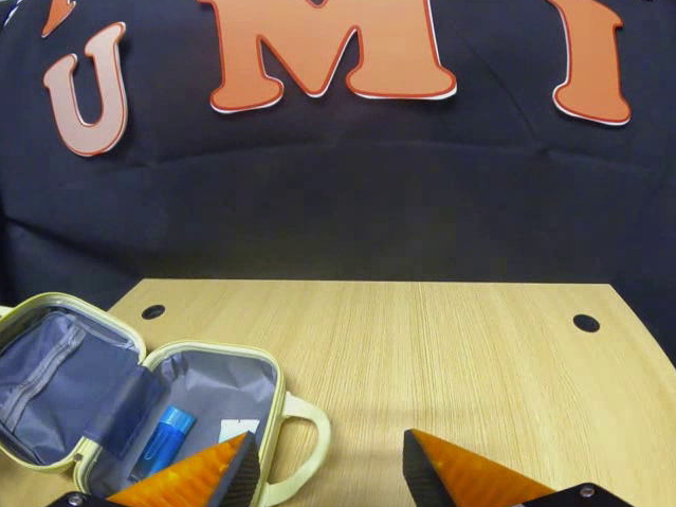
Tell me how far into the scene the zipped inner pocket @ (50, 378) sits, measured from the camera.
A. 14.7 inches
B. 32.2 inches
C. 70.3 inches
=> A. 14.7 inches
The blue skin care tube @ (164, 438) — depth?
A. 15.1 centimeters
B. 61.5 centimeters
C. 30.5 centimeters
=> C. 30.5 centimeters
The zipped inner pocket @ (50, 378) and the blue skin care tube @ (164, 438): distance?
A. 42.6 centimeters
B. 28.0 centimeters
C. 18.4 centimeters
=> B. 28.0 centimeters
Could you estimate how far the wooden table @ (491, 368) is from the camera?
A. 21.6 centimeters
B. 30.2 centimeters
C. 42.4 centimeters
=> C. 42.4 centimeters
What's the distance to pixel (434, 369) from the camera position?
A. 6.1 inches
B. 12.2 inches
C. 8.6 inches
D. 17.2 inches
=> D. 17.2 inches
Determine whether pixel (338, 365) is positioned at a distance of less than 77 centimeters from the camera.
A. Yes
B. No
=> A. Yes
